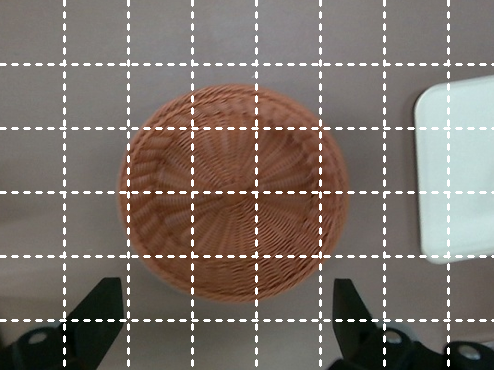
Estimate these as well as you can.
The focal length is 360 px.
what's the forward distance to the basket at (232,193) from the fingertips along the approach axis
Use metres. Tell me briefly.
Still 0.334 metres.
